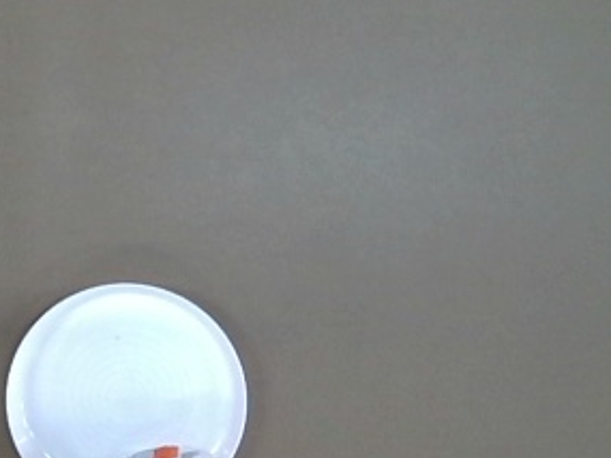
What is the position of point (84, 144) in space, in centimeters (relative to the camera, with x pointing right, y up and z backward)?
(-16.6, 6.4, -62.0)

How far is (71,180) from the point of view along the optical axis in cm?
61.9

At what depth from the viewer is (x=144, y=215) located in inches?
24.70

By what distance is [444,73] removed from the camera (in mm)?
659

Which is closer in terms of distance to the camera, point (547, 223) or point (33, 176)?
point (33, 176)

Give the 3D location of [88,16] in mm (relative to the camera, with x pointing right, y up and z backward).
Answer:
(-161, 158, -619)

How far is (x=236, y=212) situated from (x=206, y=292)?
0.211ft

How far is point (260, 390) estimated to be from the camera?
0.643 m

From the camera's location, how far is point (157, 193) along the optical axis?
62.9 cm

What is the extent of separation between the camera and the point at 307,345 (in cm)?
64.7

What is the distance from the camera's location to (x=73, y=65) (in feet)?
2.028

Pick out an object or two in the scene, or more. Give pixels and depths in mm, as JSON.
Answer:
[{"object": "pink plate", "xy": [127, 379], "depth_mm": 623}]

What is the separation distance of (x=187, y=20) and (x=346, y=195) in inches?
6.93

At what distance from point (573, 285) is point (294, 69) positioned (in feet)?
0.885

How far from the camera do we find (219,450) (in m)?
0.627

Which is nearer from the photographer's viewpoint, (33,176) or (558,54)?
(33,176)

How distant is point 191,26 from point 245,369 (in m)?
0.261
